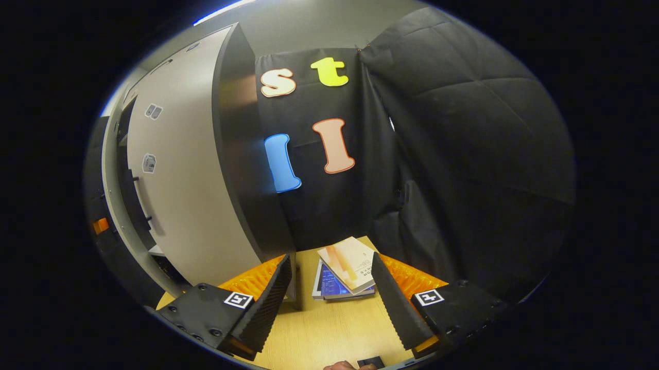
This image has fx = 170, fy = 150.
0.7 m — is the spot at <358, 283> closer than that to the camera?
Yes.
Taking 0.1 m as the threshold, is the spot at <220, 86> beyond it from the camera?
Yes.
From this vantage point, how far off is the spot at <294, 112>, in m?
Roughly 0.680 m from the viewpoint.
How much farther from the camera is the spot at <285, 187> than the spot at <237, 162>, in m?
About 0.398 m.
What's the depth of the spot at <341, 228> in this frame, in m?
The spot at <341, 228> sits about 0.846 m away.
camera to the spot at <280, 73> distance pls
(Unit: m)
About 0.630 m.
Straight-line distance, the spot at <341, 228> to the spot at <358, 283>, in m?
Close to 0.463 m.
